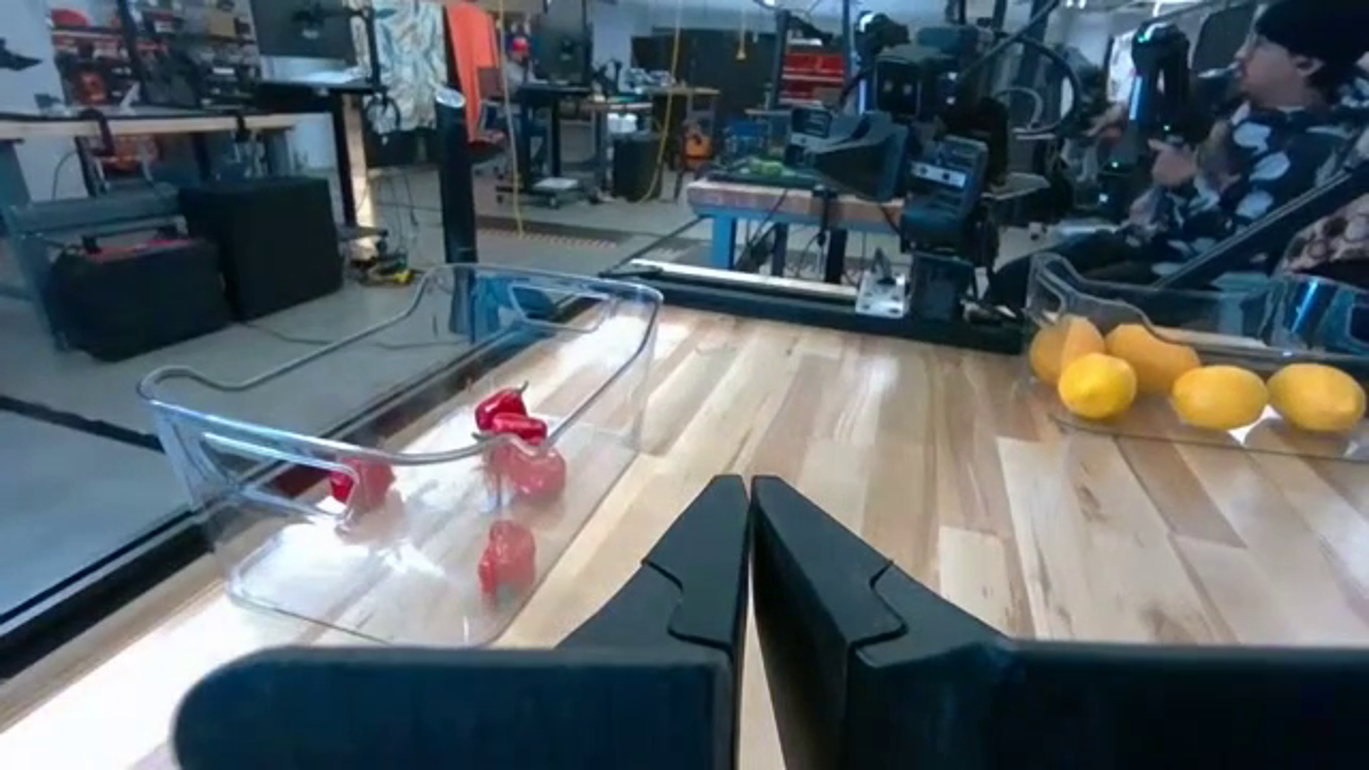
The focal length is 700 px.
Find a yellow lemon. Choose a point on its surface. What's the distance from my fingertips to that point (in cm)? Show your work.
Where the fingertips would meet: at (753, 511), depth ≈ 11.0 cm
Yellow lemon: at (1096, 386), depth ≈ 53.2 cm
Ahead = object depth − fingertip depth = 53.2 − 11.0 = 42.2 cm
Right of the fingertips ≈ 30.5 cm
Down from the fingertips ≈ -2.3 cm
Distance = √(ahead² + right² + down²) = √(42.2² + 30.5² + (-2.3)²) = 52.1 cm
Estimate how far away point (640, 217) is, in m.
4.961
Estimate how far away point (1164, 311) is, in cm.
64.4
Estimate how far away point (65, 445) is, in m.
2.045
